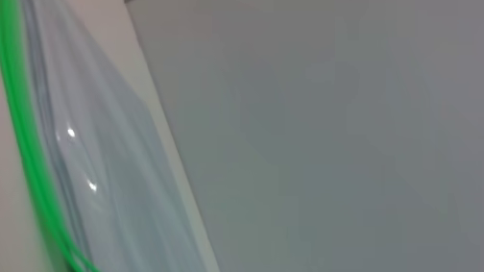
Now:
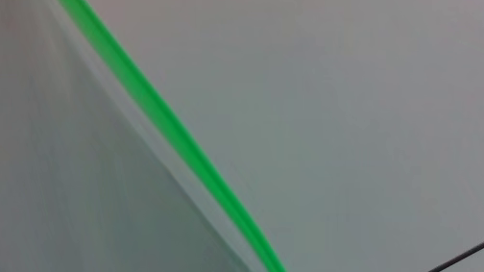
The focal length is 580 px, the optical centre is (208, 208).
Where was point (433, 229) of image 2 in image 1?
out of view
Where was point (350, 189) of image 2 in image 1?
out of view
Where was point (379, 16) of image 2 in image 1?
out of view
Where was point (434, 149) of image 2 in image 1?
out of view
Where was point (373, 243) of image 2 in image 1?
out of view
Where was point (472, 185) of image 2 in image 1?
out of view
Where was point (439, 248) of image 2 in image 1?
out of view
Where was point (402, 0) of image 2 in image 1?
out of view
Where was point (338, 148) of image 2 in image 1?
out of view
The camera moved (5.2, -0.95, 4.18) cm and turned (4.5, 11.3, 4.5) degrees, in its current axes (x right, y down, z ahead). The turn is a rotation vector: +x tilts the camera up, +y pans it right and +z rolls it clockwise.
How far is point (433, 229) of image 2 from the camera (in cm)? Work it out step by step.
Same point in image 1: out of view, so can't triangulate
Depth ~ 41.6 cm
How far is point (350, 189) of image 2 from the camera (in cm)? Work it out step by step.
Same point in image 1: out of view, so can't triangulate
Depth ~ 43.1 cm
